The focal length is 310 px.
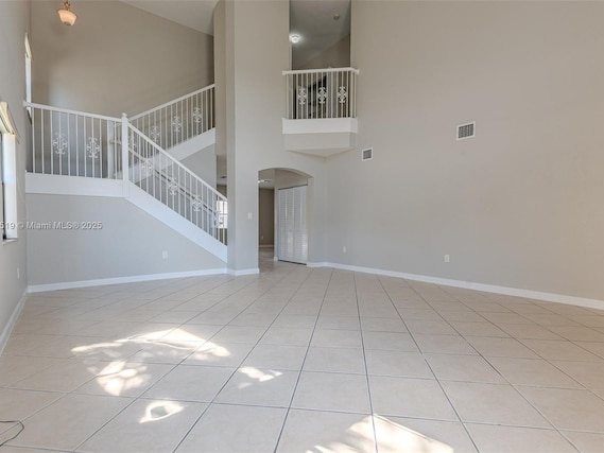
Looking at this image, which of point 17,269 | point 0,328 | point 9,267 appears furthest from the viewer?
point 17,269

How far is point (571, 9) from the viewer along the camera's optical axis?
3.72 metres

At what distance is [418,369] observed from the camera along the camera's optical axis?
209cm

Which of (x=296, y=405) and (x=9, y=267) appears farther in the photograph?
(x=9, y=267)

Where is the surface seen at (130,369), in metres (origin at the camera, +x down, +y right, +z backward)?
(0.97, -1.16, -2.11)

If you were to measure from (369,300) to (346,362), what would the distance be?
1.88m

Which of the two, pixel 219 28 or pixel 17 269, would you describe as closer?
pixel 17 269

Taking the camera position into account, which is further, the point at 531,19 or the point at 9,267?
the point at 531,19

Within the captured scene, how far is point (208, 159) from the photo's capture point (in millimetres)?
6867

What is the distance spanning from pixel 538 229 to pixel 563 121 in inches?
53.8

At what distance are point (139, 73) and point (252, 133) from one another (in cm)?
326

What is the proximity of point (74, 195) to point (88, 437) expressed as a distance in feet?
14.1

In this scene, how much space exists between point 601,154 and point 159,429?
4963 mm

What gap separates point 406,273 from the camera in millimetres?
5562

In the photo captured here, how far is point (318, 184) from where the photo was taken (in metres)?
7.18

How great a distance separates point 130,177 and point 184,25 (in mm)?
4430

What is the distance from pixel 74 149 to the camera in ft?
20.3

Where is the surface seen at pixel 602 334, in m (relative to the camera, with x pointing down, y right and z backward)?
(0.97, 2.70, -2.76)

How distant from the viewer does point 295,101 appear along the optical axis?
7398mm

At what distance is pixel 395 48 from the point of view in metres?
5.67

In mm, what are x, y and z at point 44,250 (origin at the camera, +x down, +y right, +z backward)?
(349, -3674, -4477)

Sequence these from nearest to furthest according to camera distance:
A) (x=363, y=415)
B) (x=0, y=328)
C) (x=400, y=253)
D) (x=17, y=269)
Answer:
(x=363, y=415) < (x=0, y=328) < (x=17, y=269) < (x=400, y=253)

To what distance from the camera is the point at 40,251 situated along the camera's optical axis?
175 inches
